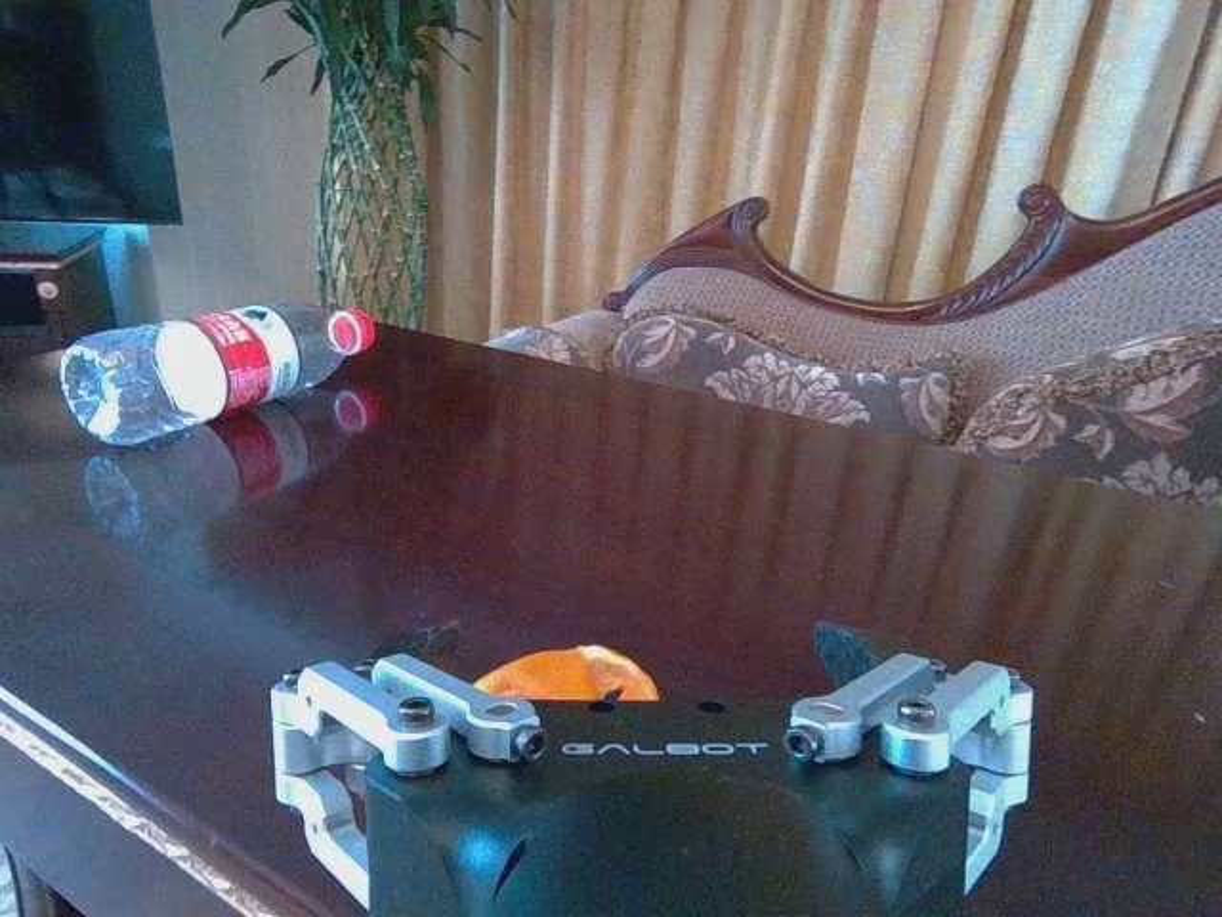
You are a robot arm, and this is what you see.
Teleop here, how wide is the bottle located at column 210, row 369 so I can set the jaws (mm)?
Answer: 60 mm
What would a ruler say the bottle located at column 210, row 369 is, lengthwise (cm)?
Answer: 20.4 cm
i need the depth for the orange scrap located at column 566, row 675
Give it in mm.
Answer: 232 mm
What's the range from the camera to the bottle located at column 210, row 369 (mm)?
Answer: 438 mm
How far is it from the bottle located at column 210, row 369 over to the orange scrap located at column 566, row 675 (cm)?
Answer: 32.5 cm
